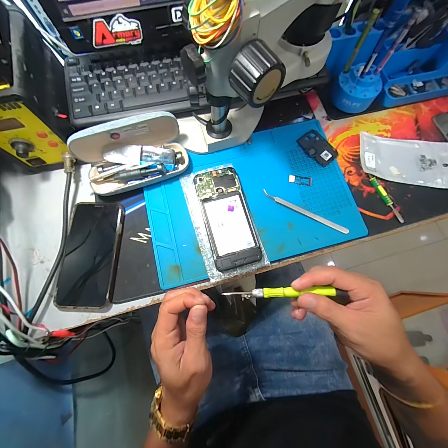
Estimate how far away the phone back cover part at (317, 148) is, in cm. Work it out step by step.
Opposite edges: (304, 134), (330, 162)
True size across the line of sight ≈ 7.1 cm
Size in pixels = √((330 - 304)² + (162 - 134)²) = 38 px
Focal length ≈ 210 px
Depth = focal length · true size / size in pixels = 210 · 7.1 / 38 = 39.2 cm
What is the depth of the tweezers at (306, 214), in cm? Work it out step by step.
Opposite edges: (263, 192), (348, 233)
True size across the line of sight ≈ 15.6 cm
Size in pixels = √((348 - 263)² + (233 - 192)²) = 94 px
Depth = focal length · true size / size in pixels = 210 · 15.6 / 94 = 34.9 cm
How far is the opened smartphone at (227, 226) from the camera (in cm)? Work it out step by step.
Opposite edges: (213, 169), (240, 266)
True size across the line of sight ≈ 16.1 cm
Size in pixels = √((240 - 213)² + (266 - 169)²) = 101 px
Depth = focal length · true size / size in pixels = 210 · 16.1 / 101 = 33.5 cm
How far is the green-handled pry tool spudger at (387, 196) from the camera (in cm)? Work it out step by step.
Opposite edges: (370, 174), (403, 223)
True size across the line of sight ≈ 10.0 cm
Size in pixels = √((403 - 370)² + (223 - 174)²) = 59 px
Depth = focal length · true size / size in pixels = 210 · 10.0 / 59 = 35.6 cm
